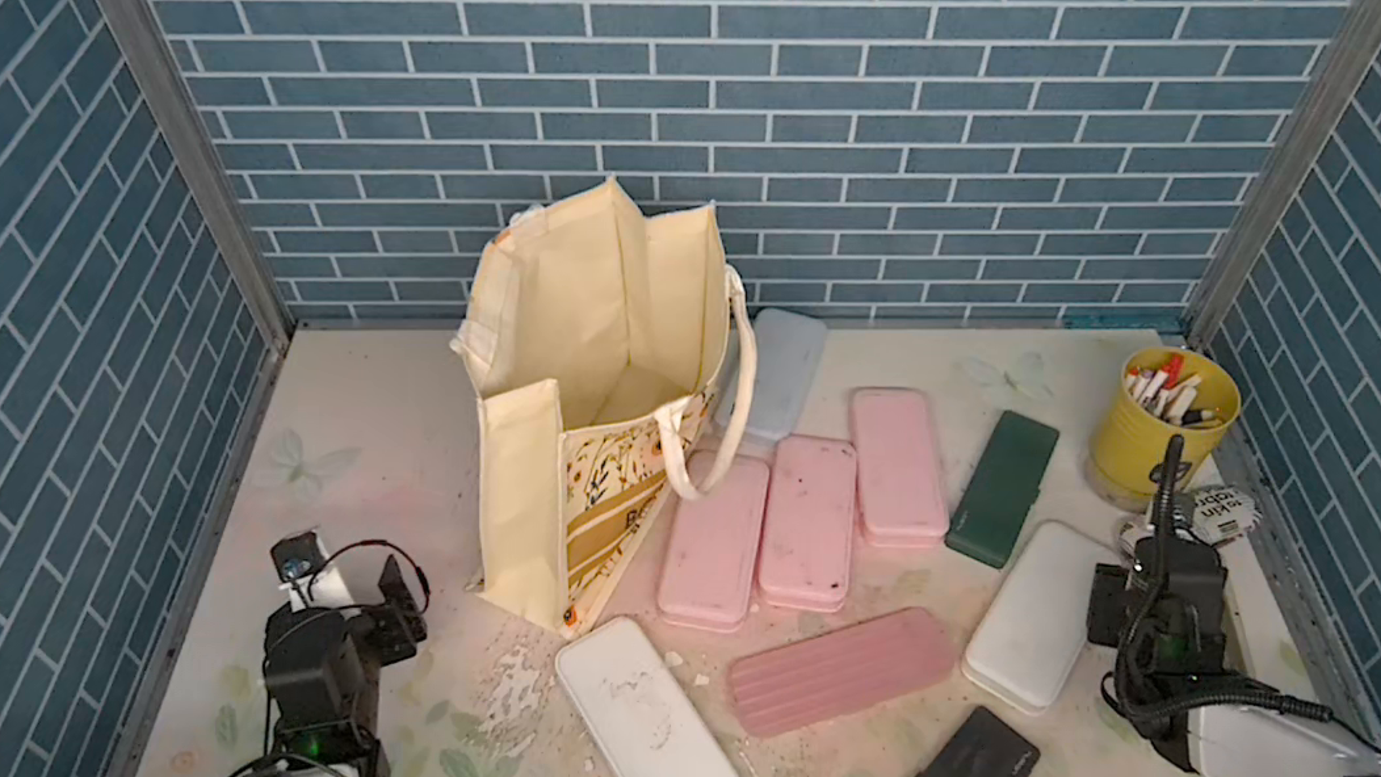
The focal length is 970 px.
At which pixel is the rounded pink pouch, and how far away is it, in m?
(809, 677), 0.925 m
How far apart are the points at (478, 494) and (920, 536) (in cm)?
46.5
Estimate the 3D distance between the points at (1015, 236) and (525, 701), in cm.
76.9
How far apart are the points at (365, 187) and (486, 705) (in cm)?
60.0
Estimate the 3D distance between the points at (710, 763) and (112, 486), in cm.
62.6
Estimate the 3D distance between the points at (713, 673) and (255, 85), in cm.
76.5
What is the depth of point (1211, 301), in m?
1.225
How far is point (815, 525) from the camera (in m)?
1.023
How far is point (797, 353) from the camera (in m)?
1.176
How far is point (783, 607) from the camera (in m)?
0.982
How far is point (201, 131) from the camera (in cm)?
103.8
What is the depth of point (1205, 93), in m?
1.025
